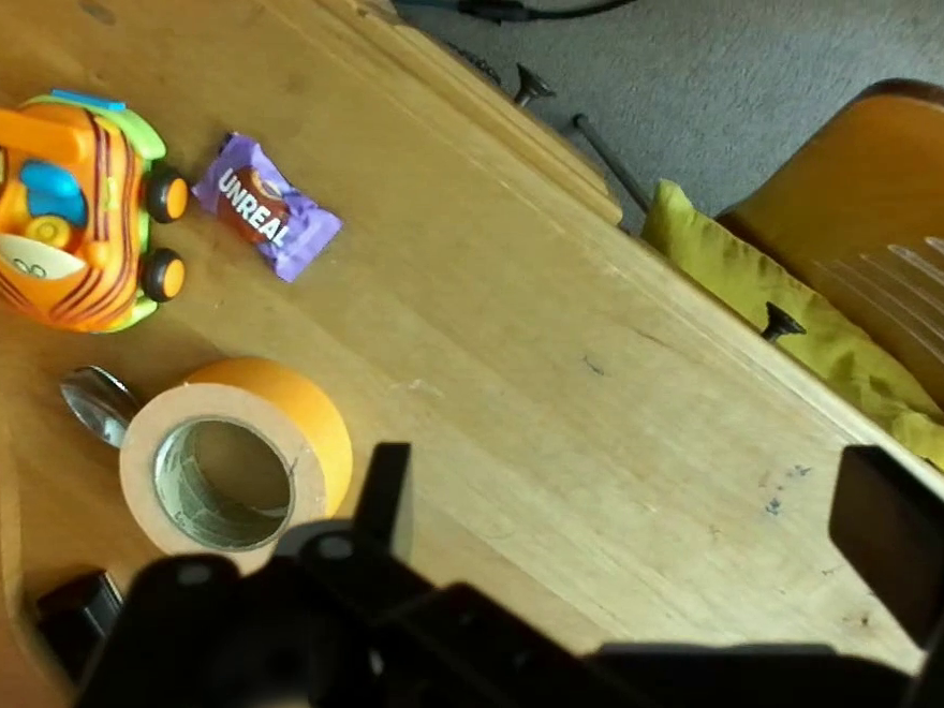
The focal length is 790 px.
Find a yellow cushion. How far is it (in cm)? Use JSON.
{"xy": [731, 269], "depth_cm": 66.5}
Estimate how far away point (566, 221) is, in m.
0.408
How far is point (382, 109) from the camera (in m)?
0.400
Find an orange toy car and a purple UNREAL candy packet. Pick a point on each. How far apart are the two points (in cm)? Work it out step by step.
Orange toy car: at (73, 269), depth ≈ 38.4 cm
Purple UNREAL candy packet: at (249, 196), depth ≈ 40.7 cm
Gap in the image plane ≈ 8.9 cm
Depth gap = 40.7 - 38.4 = 2.3 cm
Straight-line distance = √(gap in the image plane² + depth gap²) = √(8.9² + 2.3²) = 9.2 cm
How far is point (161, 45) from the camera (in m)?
0.405
